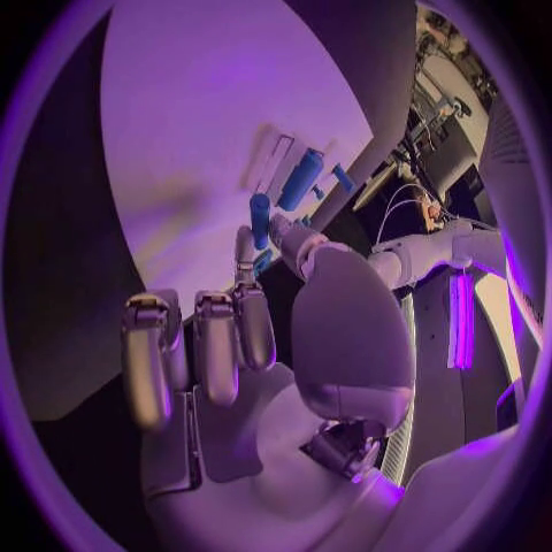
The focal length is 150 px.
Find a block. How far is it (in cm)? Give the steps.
Location: (303, 177)
Edge pixels: (290, 174), (312, 187)
Size in the image = sqrt((312 - 290)^2 + (187 - 174)^2) = 26 px
Actual size ≈ 2.6 cm
Depth = focal length * actual size / size in the image = 150 * 2.6 / 26 = 15.0 cm
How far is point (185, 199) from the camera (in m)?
0.103
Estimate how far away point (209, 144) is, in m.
0.084
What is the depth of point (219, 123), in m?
0.077
